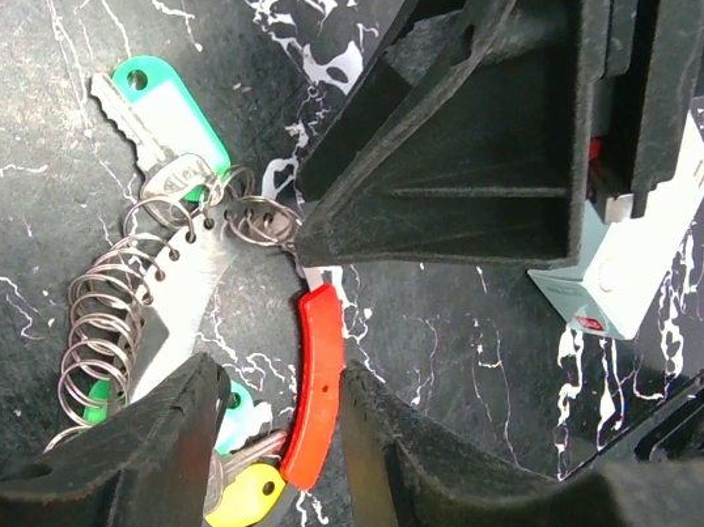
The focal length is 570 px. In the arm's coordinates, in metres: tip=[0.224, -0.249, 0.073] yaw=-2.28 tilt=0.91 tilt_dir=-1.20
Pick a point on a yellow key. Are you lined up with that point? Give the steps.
Yellow key: pixel (250, 497)
Where the gripper would land if lowered straight down: (193, 336)
Offset right in the picture ≈ 0.021 m
Offset up in the picture ≈ -0.063 m
Picture right, in the arm's axes = (cos(yaw), sin(yaw)) = (cos(-2.28), sin(-2.28)) = (-0.651, -0.759)
Picture up, in the arm's axes = (-sin(yaw), cos(yaw)) = (0.759, -0.651)
Move = offset right × picture right + offset up × picture up = 0.021 × (-0.651, -0.759) + (-0.063) × (0.759, -0.651) = (-0.061, 0.025) m
Target = tip + move = (0.224, -0.249) + (-0.061, 0.025) = (0.163, -0.224) m
Distance to move = √((-0.061)² + 0.025²) = 0.066 m
Lined up (within 0.02 m)? 0.066 ≥ 0.02, so no
